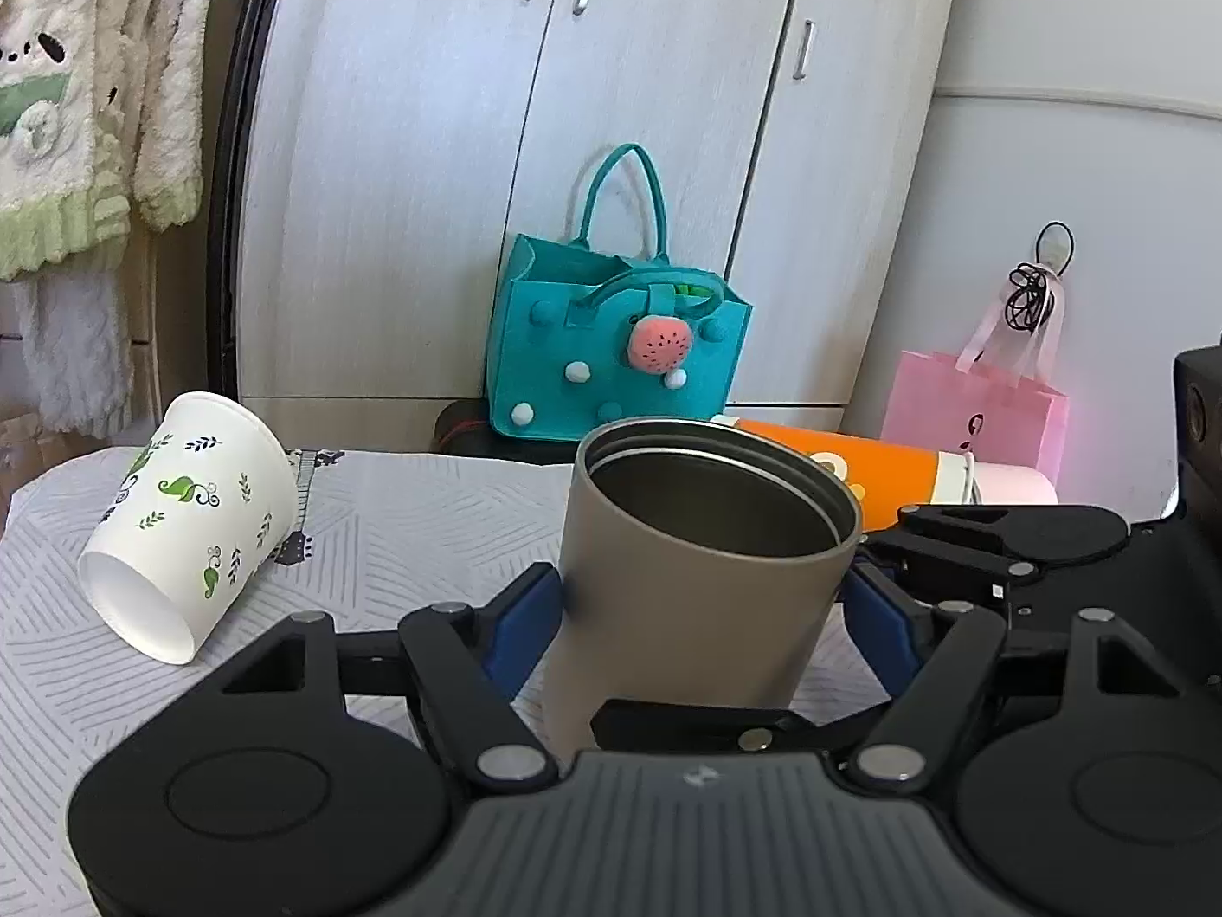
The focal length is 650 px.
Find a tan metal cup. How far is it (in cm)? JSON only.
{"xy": [703, 584], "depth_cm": 13.2}
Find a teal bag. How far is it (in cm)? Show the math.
Position in the image: (616, 358)
Endpoints: (488, 406), (689, 267)
Size in the image = sqrt((689 - 488)^2 + (406 - 267)^2) = 244 px
Actual size: about 27.2 cm
Depth = focal length * actual size / size in the image = 650 * 27.2 / 244 = 72.5 cm
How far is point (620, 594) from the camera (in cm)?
13.9
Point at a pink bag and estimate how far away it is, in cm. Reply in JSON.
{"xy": [984, 419], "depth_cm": 87.0}
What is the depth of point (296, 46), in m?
0.551
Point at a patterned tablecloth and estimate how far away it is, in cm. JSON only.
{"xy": [413, 532], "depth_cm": 26.9}
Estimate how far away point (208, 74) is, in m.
0.608
